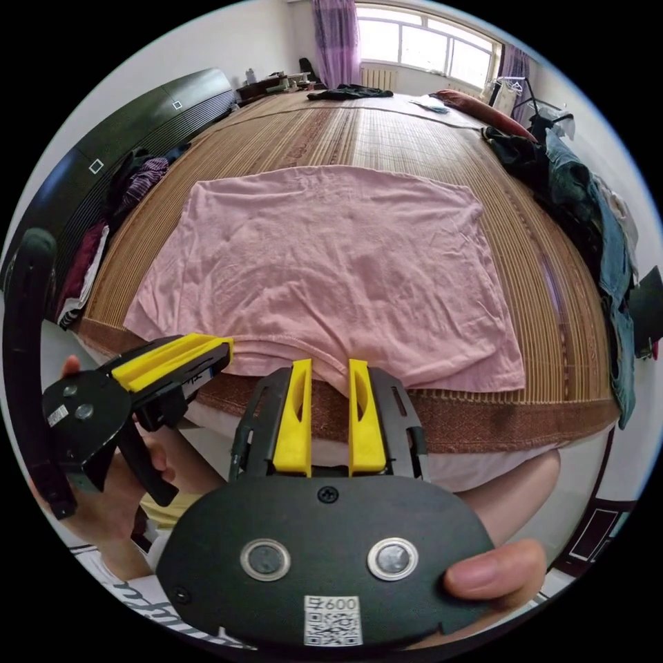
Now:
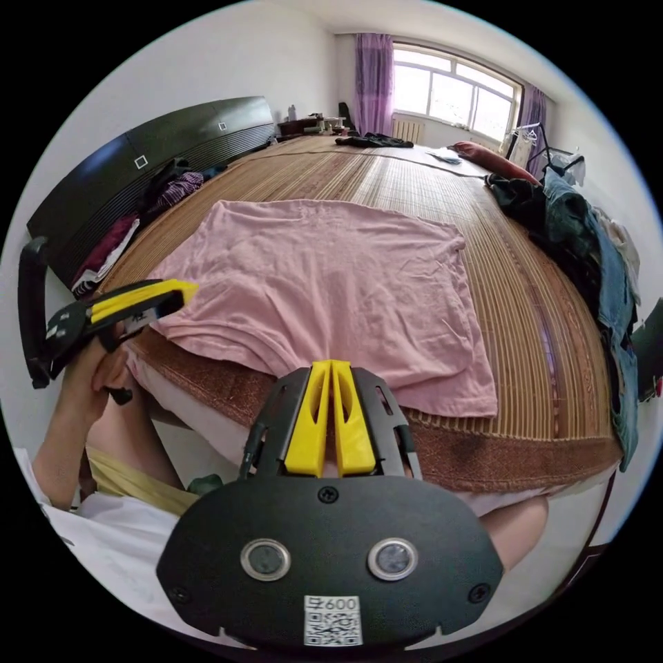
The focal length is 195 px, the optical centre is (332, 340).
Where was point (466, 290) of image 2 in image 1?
[491, 265]
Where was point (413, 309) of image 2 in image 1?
[450, 291]
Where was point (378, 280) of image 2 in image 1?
[411, 261]
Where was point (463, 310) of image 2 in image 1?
[493, 289]
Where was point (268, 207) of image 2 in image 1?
[259, 181]
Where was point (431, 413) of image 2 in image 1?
[474, 391]
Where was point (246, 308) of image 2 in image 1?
[275, 313]
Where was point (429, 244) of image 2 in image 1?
[450, 213]
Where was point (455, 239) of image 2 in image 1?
[472, 206]
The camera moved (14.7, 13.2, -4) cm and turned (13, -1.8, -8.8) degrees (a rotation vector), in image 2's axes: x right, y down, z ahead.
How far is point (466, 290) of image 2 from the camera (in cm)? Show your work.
In image 1: (491, 265)
Lens distortion: too large to triangulate
Depth ≈ 63.1 cm
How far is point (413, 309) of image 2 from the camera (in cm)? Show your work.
In image 1: (450, 291)
Lens distortion: too large to triangulate
Depth ≈ 58.9 cm
